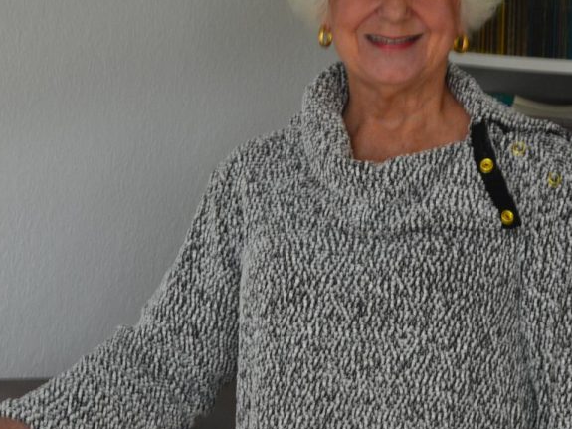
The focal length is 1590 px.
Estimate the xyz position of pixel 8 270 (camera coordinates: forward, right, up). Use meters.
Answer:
(2.08, -0.36, -0.07)

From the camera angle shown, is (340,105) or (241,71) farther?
(241,71)

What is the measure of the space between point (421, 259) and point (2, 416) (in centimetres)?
48

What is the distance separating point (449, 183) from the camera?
66.9 inches

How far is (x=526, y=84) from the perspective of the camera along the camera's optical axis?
2483 mm

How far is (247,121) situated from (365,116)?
49 cm

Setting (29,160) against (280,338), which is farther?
(29,160)

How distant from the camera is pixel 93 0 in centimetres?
211

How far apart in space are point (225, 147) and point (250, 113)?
0.07 m

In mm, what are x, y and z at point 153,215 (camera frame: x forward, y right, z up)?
(2216, -184, -1)

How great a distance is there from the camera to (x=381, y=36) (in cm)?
178

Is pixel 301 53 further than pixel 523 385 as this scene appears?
Yes

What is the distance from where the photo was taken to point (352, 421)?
1698 millimetres

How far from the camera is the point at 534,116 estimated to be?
2.34 meters

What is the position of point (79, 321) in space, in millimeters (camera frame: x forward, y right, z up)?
(2158, -281, -146)

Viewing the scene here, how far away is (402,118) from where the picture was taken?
1812 mm

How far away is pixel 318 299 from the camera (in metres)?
1.72

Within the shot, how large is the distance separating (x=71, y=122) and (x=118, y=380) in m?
0.46

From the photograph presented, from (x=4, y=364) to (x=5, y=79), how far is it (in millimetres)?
375

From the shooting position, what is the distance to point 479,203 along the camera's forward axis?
1676 mm

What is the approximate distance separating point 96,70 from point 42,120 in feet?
0.35
